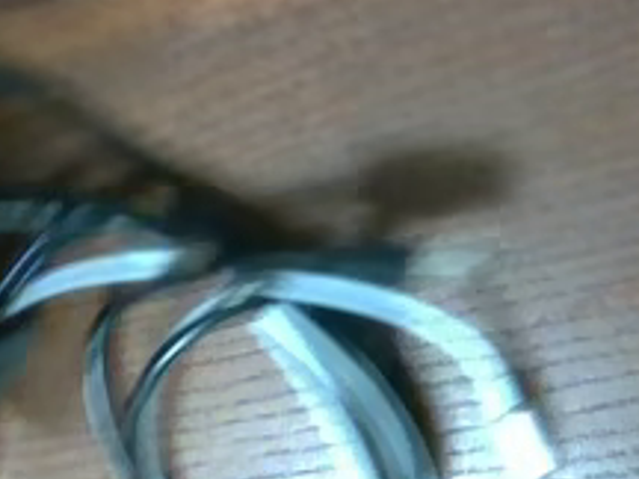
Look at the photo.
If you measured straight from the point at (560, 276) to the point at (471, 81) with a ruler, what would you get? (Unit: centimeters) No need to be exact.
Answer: The distance is about 5 centimeters.
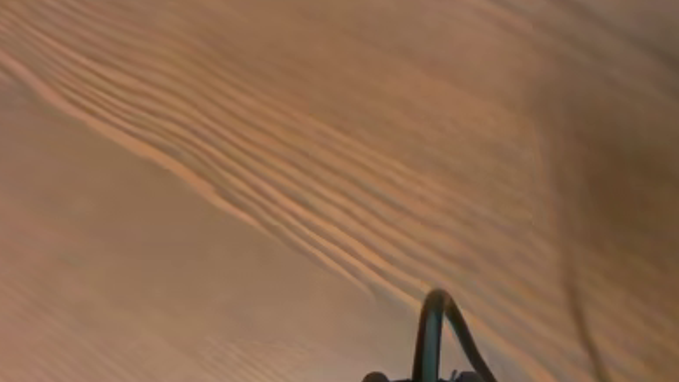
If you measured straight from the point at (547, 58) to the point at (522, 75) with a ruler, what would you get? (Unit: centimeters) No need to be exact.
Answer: The distance is about 2 centimeters.
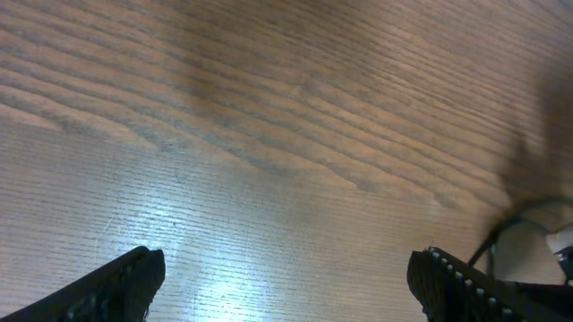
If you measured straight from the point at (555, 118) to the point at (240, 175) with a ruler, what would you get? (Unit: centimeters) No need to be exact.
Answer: The distance is about 32 centimeters.
